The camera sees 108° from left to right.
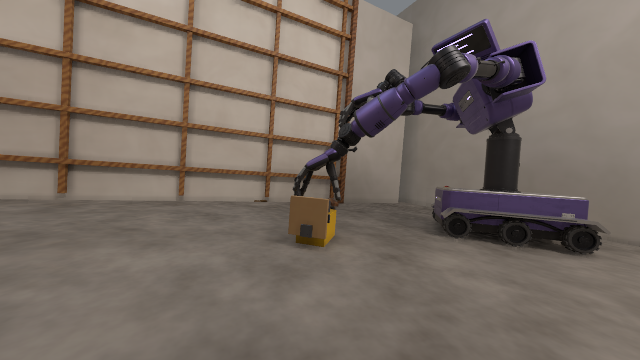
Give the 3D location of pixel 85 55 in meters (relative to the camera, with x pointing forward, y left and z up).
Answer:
(1.639, 1.627, 0.864)

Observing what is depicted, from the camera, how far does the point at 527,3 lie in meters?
2.04

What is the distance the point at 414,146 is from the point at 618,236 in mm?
1864

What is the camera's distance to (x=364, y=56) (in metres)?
2.66

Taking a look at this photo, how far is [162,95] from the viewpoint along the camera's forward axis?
1848 millimetres

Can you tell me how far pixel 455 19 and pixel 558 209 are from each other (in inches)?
95.13

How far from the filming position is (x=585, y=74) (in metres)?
1.71

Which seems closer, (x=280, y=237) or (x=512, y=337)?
(x=512, y=337)

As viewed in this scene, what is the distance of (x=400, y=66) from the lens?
2.90 m

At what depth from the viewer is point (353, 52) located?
2497 millimetres

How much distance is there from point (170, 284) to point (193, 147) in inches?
63.23

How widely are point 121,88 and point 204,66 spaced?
24.08 inches

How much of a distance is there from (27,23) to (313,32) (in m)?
2.06

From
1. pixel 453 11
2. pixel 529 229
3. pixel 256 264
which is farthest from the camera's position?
pixel 453 11

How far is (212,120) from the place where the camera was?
201.5 cm

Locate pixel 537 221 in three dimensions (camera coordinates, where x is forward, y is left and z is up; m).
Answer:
(1.245, -1.146, -0.219)

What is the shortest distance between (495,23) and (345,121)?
2053 millimetres

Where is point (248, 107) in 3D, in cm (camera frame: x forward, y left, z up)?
(213.9, 64.7, 65.6)

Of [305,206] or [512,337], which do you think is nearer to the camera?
[512,337]

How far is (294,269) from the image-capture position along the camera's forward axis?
0.75 metres

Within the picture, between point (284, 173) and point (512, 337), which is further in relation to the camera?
point (284, 173)

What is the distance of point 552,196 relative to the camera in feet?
4.06

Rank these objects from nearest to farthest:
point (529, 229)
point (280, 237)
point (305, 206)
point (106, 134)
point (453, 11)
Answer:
point (305, 206) < point (280, 237) < point (529, 229) < point (106, 134) < point (453, 11)
